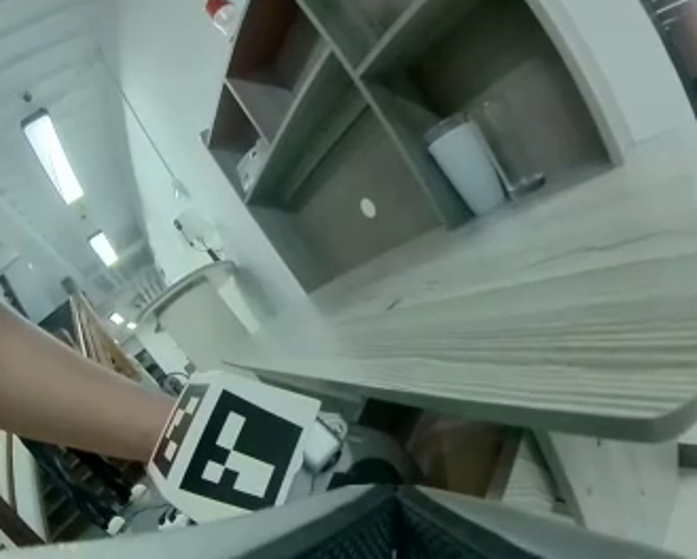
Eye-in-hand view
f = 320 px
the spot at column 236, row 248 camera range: 1.679 metres
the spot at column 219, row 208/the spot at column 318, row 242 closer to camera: The spot at column 318, row 242
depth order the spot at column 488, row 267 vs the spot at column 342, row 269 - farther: The spot at column 342, row 269
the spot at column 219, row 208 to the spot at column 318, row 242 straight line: 0.797 metres
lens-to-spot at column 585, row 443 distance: 0.165 metres
